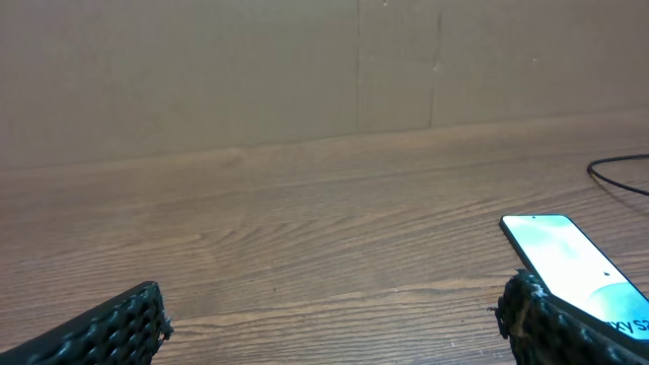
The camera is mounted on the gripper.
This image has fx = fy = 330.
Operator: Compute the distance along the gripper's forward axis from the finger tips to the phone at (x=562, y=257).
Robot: 184 mm
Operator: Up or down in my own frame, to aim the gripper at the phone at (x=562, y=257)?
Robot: down
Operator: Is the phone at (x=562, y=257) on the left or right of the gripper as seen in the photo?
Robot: right
